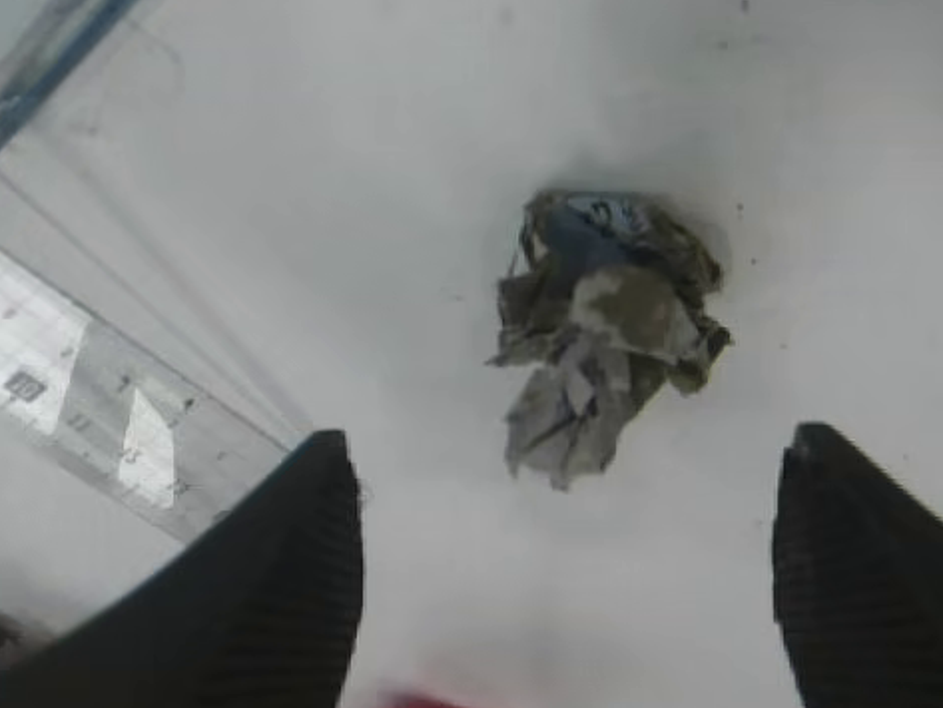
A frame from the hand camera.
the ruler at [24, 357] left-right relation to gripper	left
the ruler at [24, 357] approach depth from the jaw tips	1.6 in
